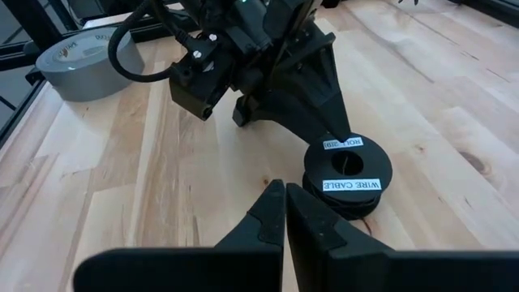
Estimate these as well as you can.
**Would a gripper starting at the right edge of the image have more or less risk of hitting the tape roll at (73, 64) than one at the left edge?**
less

**If the gripper and the tape roll were listed in the camera's left-to-right order, would the tape roll come last?**
no

